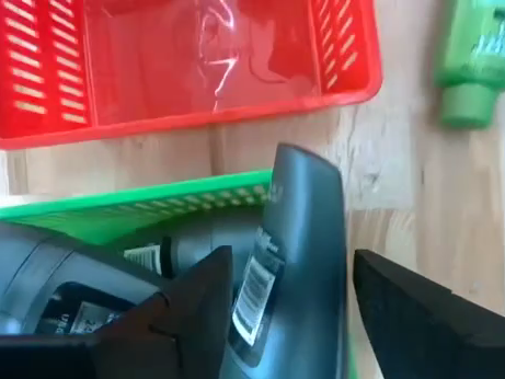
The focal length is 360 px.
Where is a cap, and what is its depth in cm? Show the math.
Pixel: (469, 98)
Opposite edges: (470, 83), (470, 127)
Size in the image = 127 − 83 = 44 px
True size ≈ 1.9 cm
Depth = focal length × true size / size in the image = 360 × 1.9 / 44 = 15.5 cm
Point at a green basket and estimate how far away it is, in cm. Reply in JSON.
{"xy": [96, 218], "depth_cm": 14.9}
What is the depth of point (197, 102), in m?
0.186
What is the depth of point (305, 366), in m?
0.087
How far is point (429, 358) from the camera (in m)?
0.066
